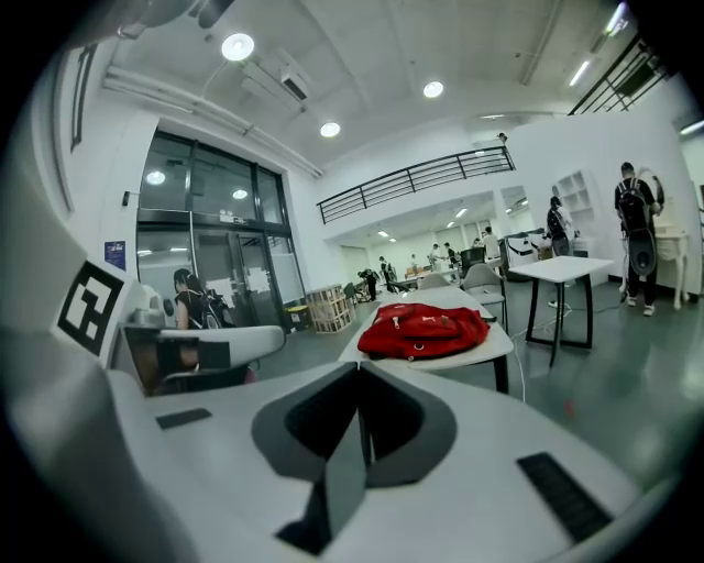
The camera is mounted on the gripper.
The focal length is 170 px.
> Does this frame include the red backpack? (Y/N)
Y
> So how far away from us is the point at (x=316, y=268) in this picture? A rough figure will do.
Roughly 4.7 metres from the viewpoint.
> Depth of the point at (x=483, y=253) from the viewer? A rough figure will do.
Depth: 2.7 metres.
